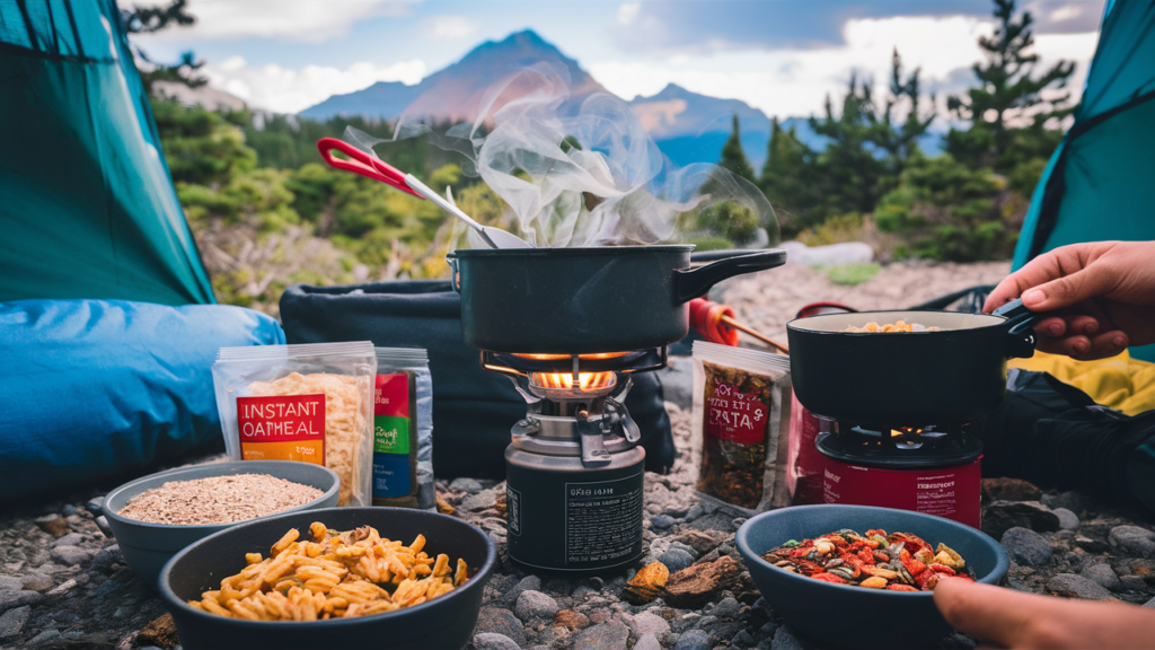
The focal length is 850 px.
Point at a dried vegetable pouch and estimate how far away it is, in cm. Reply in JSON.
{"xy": [738, 422], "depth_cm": 74.9}
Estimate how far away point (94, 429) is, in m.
0.77
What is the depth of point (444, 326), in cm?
88.8
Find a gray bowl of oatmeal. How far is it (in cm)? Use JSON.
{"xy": [208, 504], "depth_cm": 61.1}
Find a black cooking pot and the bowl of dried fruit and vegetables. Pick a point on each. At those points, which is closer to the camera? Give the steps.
Black cooking pot: pixel (588, 296), depth: about 57.8 cm
Bowl of dried fruit and vegetables: pixel (863, 571), depth: about 52.3 cm
Compare the depths: 52.3 < 57.8
Closer to the camera: bowl of dried fruit and vegetables
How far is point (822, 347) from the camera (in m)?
0.60
